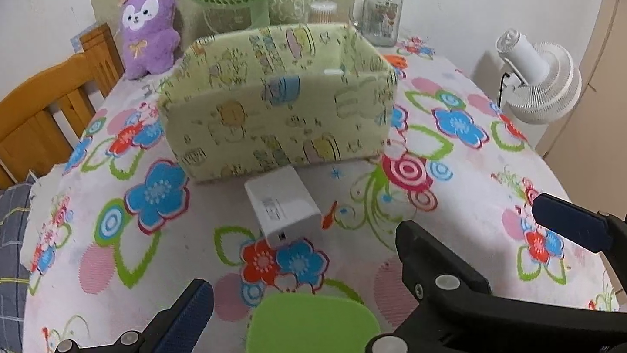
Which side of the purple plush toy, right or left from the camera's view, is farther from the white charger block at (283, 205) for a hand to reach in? left
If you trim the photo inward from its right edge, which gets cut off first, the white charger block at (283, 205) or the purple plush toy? the white charger block
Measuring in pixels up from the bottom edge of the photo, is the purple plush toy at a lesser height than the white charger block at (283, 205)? no
